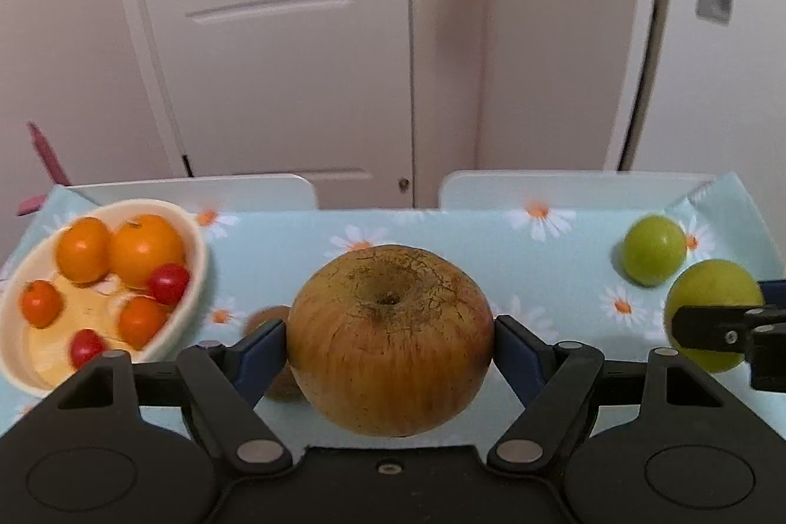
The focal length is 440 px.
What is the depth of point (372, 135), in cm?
133.3
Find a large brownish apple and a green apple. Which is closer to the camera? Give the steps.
Large brownish apple: at (390, 331), depth: about 12.3 cm
Green apple: at (656, 243), depth: about 28.2 cm
Depths: 12.3 < 28.2
Closer to the camera: large brownish apple
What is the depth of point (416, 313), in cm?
12.7
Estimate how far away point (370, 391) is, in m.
0.12
